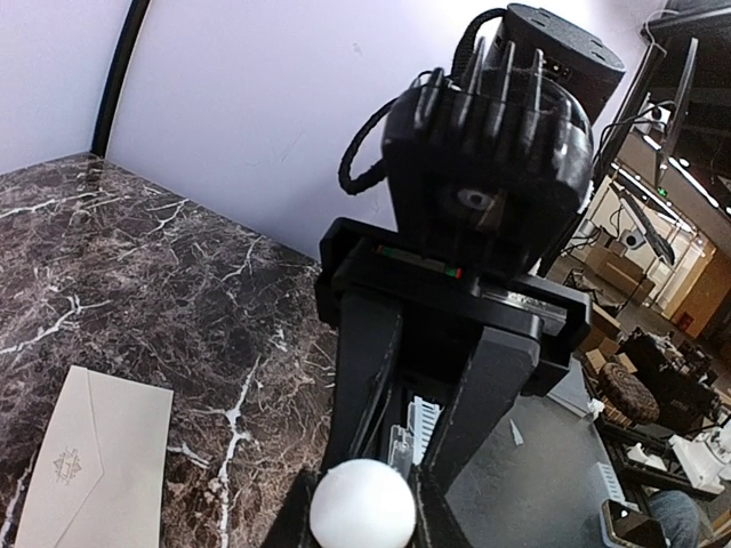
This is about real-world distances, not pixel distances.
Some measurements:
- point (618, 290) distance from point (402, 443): 186.0 inches.
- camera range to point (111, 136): 30.4 inches.
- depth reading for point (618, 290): 156.8 inches.
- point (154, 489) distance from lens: 10.0 inches.
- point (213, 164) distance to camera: 30.2 inches.
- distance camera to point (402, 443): 16.3 inches.
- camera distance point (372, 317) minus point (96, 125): -24.1 inches.
